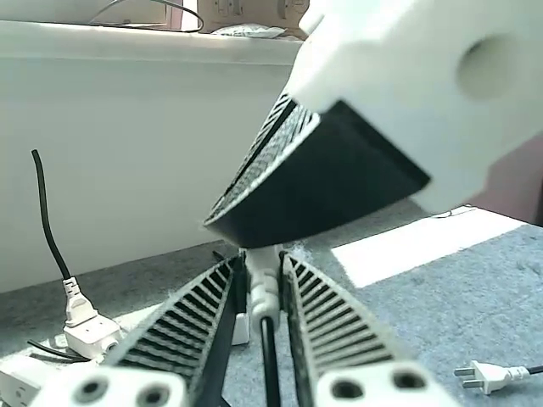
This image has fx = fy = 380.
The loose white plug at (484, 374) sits 0.296m from the camera.
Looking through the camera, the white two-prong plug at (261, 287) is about 0.117m away.
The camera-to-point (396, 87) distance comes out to 0.078m.
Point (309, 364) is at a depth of 0.081m.
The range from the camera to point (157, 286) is 0.449m.
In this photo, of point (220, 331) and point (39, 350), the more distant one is point (39, 350).
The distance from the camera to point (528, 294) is 0.426m.
